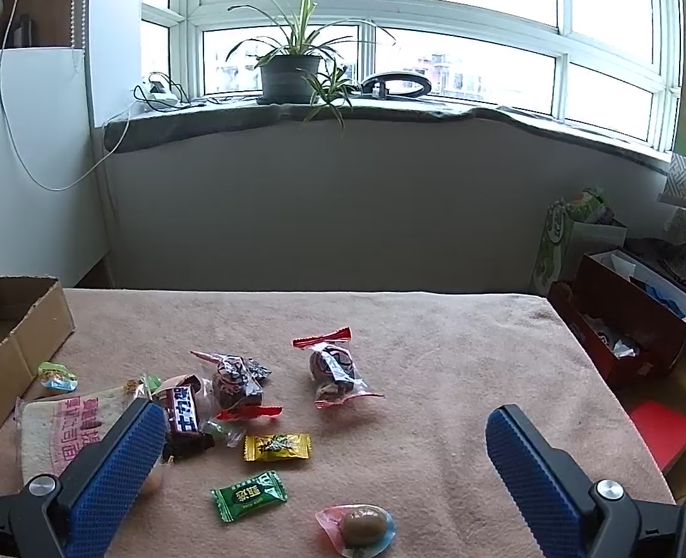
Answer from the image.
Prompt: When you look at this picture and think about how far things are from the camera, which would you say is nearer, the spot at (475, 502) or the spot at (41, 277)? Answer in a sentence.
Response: That would be the spot at (475, 502).

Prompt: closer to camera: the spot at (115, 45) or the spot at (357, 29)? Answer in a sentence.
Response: The spot at (115, 45) is the nearer one.

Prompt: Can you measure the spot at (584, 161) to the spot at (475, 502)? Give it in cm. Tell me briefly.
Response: About 89.9 cm.

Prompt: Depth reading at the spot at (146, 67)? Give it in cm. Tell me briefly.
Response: Roughly 103.5 cm.

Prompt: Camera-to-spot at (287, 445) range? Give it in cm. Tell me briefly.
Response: Looks like 25.5 cm.

